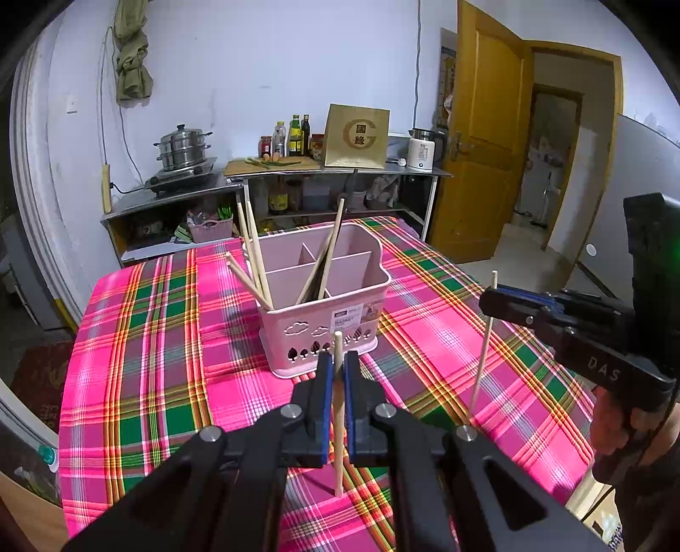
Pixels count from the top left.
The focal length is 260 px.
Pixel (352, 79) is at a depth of 1.20 m.
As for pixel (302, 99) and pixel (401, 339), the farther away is pixel (302, 99).
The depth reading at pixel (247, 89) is 1.09 m.
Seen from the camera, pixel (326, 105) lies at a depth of 1.28 m.
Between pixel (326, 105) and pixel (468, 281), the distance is 1.40 m.
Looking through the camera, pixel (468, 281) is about 0.48 m away.
